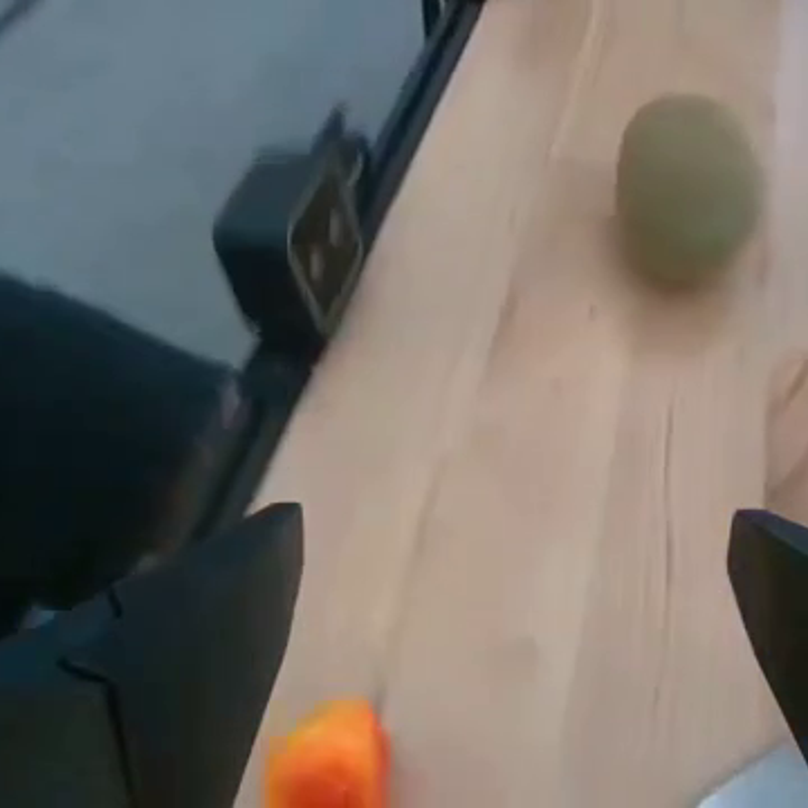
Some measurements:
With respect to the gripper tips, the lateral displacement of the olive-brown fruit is 2.5 inches right.
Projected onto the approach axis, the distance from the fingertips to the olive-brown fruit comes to 6.0 inches.
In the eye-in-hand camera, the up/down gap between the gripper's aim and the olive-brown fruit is 1.8 inches up.
